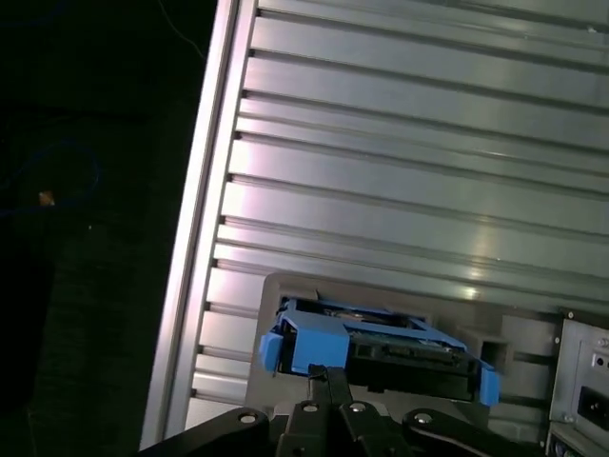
[request] Please compare the spot at pixel (113, 286) and the spot at pixel (284, 148) and say which is nearer to the camera.
[reply] the spot at pixel (284, 148)
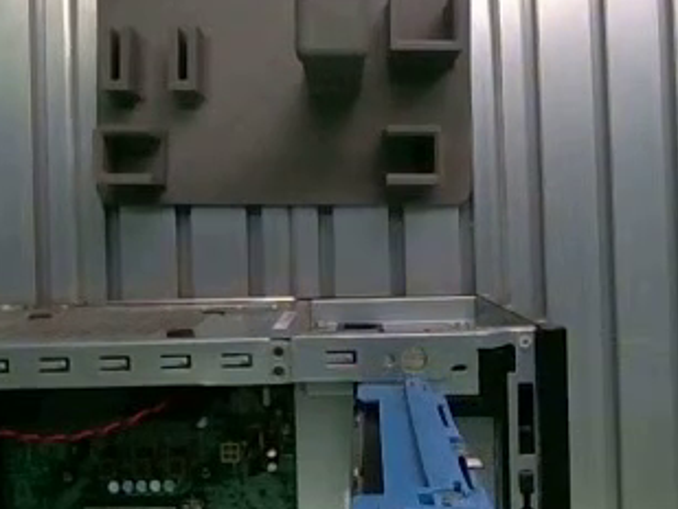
[request] Please compare the spot at pixel (657, 240) and the spot at pixel (518, 349) and say which is nearer to the camera.
[reply] the spot at pixel (518, 349)
